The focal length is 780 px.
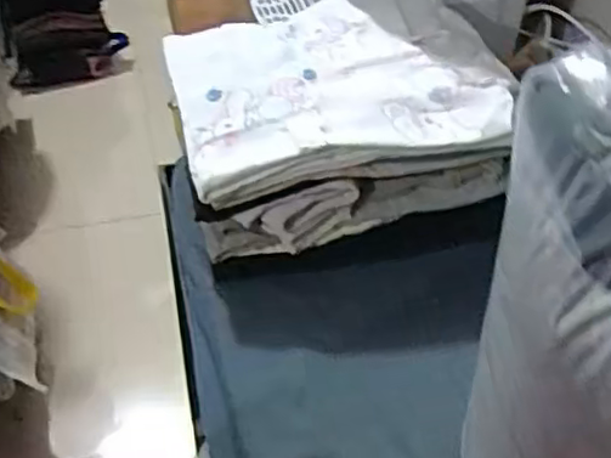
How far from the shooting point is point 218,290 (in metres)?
0.770

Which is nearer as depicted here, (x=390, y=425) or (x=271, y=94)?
(x=390, y=425)

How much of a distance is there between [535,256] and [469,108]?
38.2 cm

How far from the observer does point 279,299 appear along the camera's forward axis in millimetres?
766

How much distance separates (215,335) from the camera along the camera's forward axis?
29.38 inches

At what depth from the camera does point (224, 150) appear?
0.723 m

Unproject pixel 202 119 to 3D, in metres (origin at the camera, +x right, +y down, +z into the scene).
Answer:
(-0.097, -0.104, 0.741)

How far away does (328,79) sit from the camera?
76.7 centimetres

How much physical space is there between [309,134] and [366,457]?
28.5 centimetres

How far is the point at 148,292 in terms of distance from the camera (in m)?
1.896

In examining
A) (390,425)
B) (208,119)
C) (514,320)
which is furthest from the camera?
(208,119)

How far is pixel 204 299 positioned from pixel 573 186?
486mm

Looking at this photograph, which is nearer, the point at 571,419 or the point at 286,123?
the point at 571,419

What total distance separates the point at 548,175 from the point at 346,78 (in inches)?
16.58

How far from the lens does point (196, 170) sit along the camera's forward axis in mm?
711

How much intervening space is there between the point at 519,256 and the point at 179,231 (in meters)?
0.546

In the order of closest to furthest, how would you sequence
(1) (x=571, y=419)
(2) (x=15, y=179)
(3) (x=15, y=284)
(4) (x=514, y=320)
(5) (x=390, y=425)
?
(1) (x=571, y=419)
(4) (x=514, y=320)
(5) (x=390, y=425)
(3) (x=15, y=284)
(2) (x=15, y=179)

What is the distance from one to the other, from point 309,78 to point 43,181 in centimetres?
131.5

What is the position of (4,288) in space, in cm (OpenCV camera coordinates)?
(-53.8, 10.5, 146.3)

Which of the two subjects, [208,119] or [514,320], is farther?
[208,119]

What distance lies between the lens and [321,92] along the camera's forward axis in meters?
0.747

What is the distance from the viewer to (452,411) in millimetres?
668

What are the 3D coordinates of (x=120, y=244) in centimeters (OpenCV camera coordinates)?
(-44.9, 3.6, 196.1)
